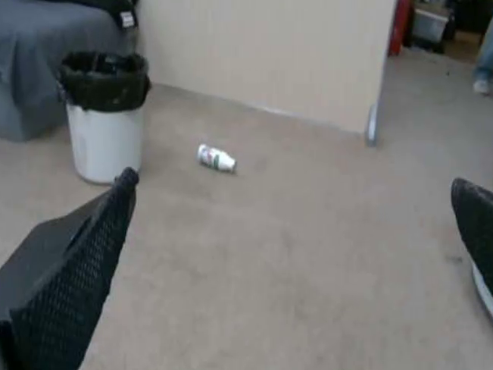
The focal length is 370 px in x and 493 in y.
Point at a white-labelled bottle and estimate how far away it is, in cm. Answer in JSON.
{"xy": [216, 158], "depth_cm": 129.3}
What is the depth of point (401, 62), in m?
3.528
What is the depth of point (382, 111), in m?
2.173
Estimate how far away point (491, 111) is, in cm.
257.5
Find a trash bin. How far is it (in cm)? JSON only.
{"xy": [105, 114], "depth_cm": 104.3}
